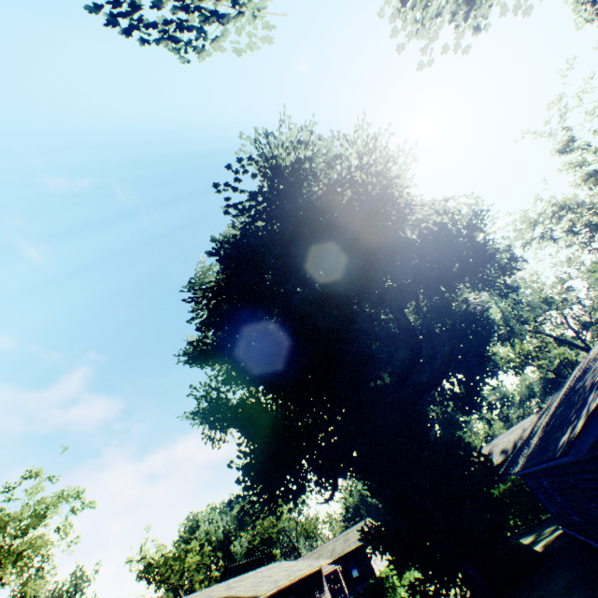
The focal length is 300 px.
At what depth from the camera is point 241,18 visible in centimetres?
738

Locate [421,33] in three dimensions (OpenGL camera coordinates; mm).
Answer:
(4524, 9787, -11008)

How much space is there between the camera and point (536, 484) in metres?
16.2

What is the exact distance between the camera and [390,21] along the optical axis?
1202 centimetres

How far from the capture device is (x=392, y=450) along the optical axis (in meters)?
17.3

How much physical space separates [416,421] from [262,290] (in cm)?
1213

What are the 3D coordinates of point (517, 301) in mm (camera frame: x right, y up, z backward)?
(13807, -148, -18922)

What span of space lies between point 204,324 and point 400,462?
16179 mm

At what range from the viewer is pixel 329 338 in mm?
21656

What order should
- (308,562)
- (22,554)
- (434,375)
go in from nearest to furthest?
1. (434,375)
2. (22,554)
3. (308,562)

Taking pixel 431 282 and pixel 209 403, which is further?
pixel 209 403

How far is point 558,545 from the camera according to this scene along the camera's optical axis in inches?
625

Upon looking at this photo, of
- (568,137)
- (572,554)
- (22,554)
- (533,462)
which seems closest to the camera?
(533,462)

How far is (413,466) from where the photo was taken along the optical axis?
1686 cm

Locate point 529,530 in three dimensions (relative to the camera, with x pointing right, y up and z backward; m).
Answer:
(17.34, -17.41, -22.52)

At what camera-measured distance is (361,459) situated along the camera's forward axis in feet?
56.6

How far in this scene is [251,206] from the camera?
13922 millimetres

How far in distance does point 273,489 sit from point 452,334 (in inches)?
763

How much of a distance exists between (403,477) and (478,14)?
20.1 meters

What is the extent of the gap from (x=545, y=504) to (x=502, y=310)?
11654 mm

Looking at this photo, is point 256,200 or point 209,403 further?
point 209,403

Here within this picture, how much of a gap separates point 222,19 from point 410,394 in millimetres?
20907
